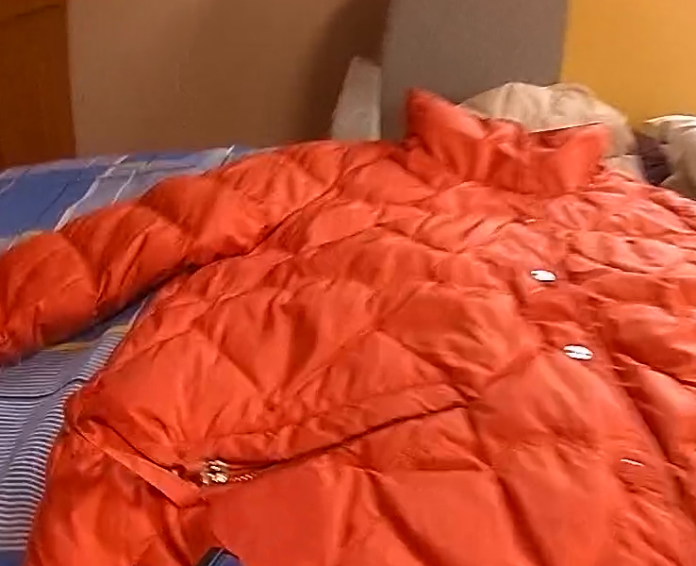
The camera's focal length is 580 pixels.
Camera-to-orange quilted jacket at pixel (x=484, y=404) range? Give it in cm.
25.8
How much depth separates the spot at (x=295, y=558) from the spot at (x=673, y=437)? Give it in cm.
5.4
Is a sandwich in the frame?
No
